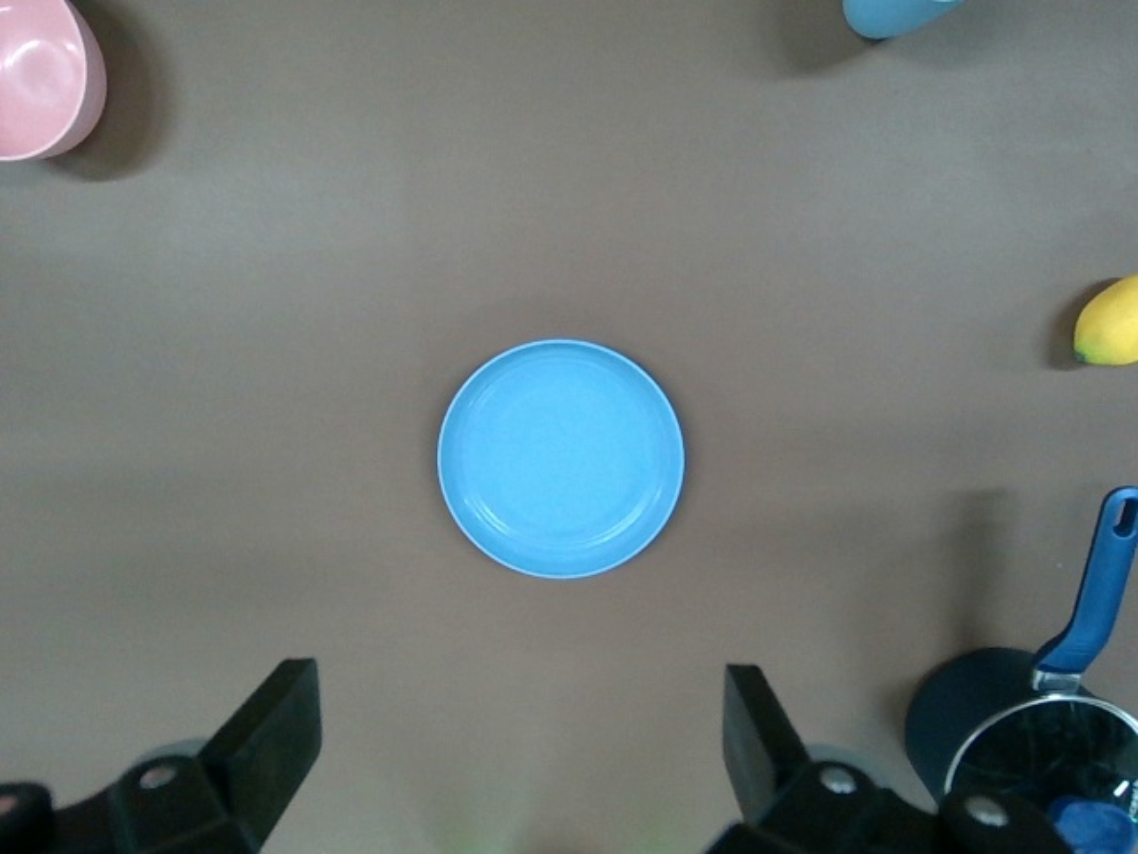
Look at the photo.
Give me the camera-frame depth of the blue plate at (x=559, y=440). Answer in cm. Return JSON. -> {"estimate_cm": 57.0}
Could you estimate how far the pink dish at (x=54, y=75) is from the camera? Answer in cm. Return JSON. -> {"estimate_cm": 52.1}
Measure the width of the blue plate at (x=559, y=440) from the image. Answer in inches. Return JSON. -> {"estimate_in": 7.9}
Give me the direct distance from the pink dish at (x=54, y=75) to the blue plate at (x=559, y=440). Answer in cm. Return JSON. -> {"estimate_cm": 47.7}
